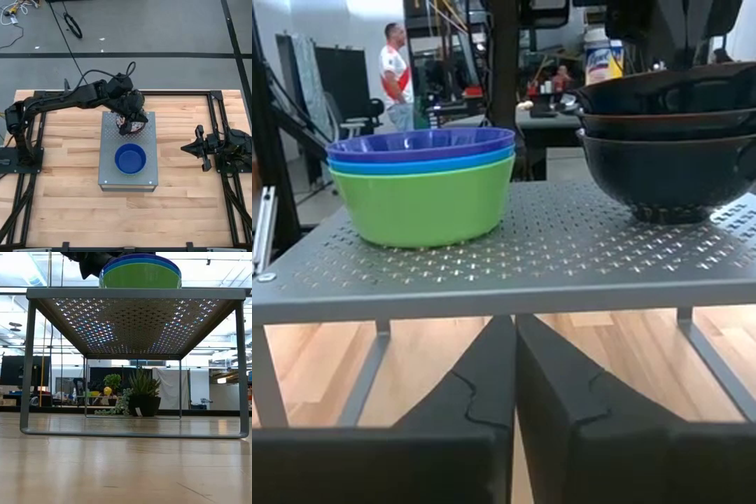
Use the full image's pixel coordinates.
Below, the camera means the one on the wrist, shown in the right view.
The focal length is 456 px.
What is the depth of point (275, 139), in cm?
72.2
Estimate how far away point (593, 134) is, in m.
0.26
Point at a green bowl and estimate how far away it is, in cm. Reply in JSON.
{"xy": [428, 207], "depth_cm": 24.8}
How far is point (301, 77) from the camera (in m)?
4.22
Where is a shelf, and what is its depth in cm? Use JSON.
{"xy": [590, 259], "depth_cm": 23.3}
